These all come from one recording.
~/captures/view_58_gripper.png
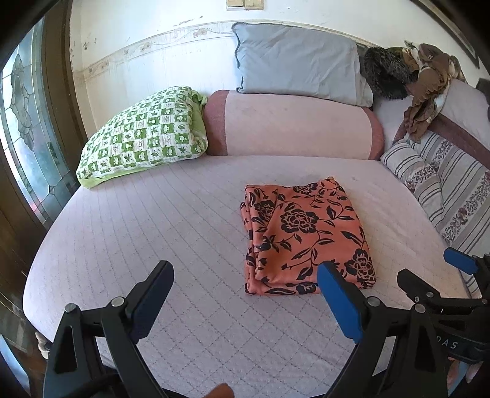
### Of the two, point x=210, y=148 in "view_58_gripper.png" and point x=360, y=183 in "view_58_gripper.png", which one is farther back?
point x=210, y=148 in "view_58_gripper.png"

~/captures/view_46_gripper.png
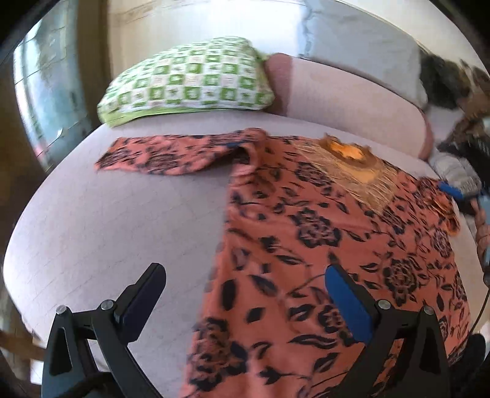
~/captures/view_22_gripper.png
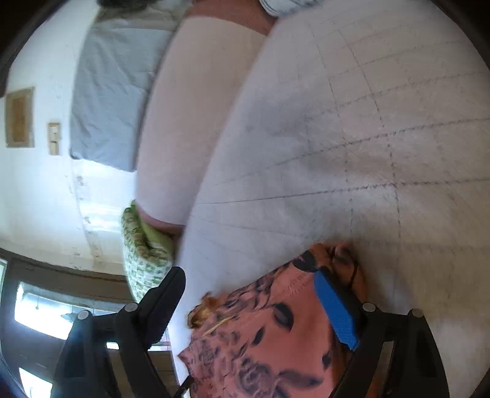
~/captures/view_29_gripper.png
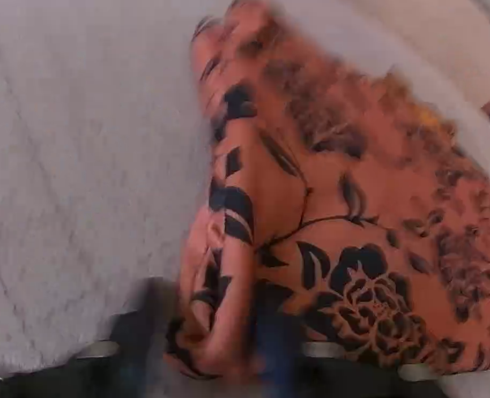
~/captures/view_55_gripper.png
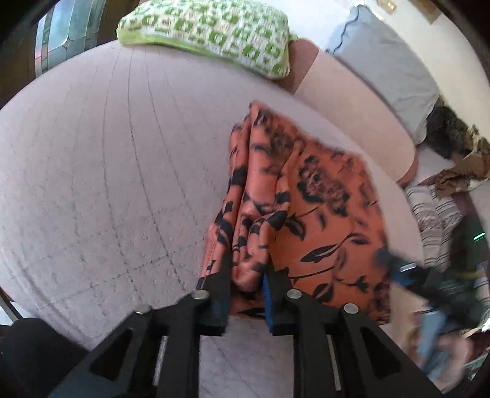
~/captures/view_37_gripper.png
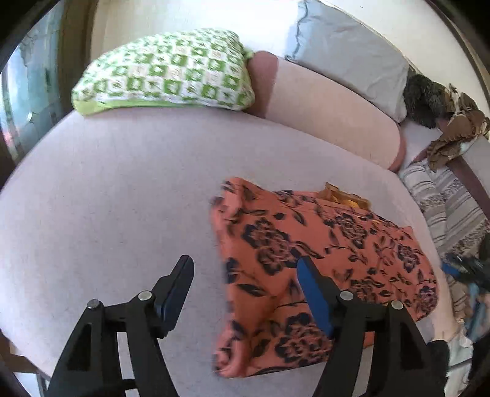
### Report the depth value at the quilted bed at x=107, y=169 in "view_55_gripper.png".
11.5 cm

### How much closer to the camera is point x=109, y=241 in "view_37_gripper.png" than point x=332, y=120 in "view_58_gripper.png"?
48.0 cm

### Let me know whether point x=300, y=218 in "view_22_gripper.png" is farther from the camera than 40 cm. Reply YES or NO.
NO

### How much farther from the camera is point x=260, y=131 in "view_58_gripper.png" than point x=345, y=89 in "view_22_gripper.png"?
54.5 cm

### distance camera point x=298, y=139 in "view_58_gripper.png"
67.6 cm

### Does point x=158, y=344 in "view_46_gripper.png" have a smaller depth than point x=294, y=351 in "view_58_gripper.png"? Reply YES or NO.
YES

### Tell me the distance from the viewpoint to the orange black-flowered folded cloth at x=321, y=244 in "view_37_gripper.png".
24.8 cm

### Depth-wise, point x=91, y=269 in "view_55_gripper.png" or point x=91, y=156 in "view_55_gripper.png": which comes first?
point x=91, y=269 in "view_55_gripper.png"

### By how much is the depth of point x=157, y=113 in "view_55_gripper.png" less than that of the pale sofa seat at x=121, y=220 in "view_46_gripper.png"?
4.4 cm

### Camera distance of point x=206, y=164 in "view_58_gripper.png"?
58.6 cm

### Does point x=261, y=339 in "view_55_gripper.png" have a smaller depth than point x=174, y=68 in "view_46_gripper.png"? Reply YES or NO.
YES

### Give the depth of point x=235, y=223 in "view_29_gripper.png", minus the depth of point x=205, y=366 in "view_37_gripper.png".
-3.5 cm

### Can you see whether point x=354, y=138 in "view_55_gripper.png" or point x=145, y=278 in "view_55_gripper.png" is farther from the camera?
point x=354, y=138 in "view_55_gripper.png"

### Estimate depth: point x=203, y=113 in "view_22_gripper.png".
41.5 cm

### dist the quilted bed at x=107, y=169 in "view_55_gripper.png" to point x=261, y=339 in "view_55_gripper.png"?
16.9 cm

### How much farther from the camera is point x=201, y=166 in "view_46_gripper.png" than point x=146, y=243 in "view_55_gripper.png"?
16.1 cm

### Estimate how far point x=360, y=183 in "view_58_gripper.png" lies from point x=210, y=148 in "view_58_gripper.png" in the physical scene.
55.1 cm

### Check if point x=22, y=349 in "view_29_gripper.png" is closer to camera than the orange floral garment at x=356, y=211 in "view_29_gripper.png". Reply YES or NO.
YES

